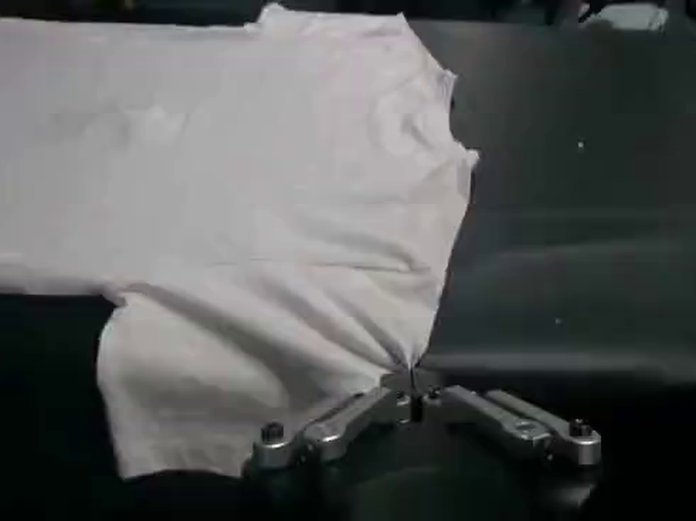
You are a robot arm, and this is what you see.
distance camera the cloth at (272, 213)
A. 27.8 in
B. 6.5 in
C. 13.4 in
C. 13.4 in

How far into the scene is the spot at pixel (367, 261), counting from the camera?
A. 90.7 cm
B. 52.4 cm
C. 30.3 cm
C. 30.3 cm

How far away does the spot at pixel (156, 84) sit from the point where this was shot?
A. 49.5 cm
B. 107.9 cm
A. 49.5 cm

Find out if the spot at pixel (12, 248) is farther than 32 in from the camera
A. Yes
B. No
B. No

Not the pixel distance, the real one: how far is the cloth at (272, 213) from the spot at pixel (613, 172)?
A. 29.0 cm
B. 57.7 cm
A. 29.0 cm

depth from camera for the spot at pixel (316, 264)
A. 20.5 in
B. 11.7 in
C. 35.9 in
B. 11.7 in

